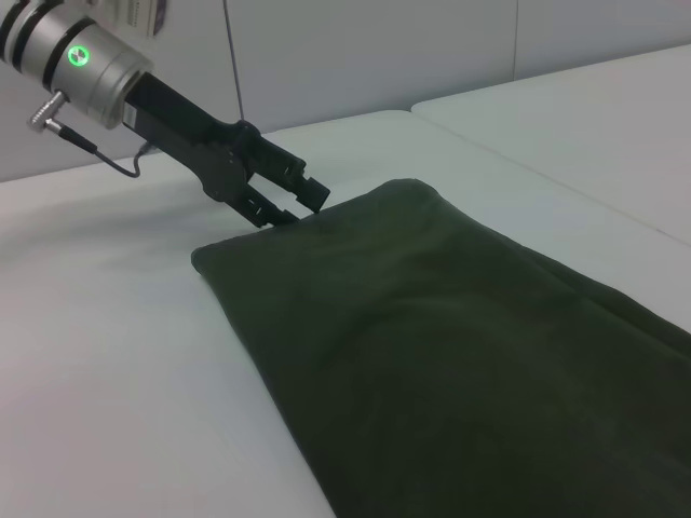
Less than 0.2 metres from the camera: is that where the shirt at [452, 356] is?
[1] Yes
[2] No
2
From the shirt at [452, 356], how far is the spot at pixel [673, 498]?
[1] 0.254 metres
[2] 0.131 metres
2
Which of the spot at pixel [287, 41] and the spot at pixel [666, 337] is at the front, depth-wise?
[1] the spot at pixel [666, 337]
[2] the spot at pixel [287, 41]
1
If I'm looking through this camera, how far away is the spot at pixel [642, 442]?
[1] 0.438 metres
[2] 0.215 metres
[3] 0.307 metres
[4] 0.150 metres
3
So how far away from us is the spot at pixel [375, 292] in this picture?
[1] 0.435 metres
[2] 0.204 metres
1
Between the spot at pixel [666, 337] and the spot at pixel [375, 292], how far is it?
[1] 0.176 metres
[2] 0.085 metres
1
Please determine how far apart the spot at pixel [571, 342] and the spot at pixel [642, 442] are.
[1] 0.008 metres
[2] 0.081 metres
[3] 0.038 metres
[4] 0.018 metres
2
